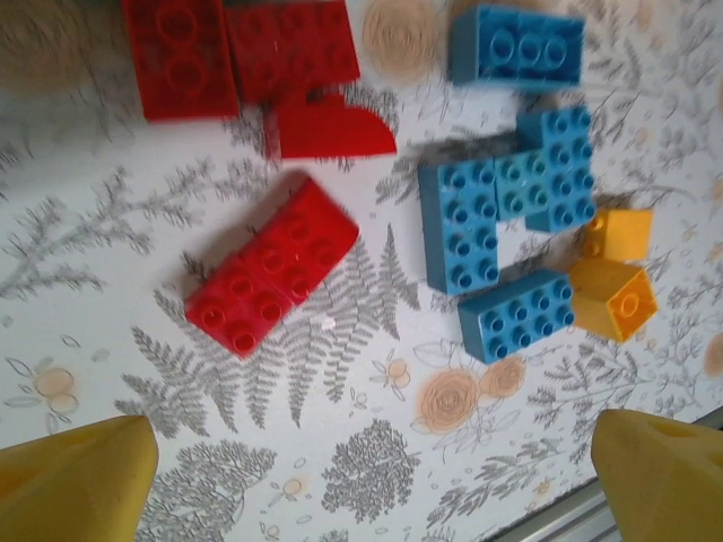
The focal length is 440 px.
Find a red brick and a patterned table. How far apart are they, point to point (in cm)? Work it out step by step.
Red brick: at (271, 265), depth ≈ 17.9 cm
Patterned table: at (168, 373), depth ≈ 19.3 cm
Offset in the image plane ≈ 6.7 cm
Depth offset = 19.3 - 17.9 = 1.4 cm
Distance = sqrt(offset in the image plane^2 + depth offset^2) = sqrt(6.7^2 + 1.4^2) = 6.8 cm
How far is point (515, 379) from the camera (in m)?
0.27
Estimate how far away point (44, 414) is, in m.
0.18
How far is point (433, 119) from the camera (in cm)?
21.7
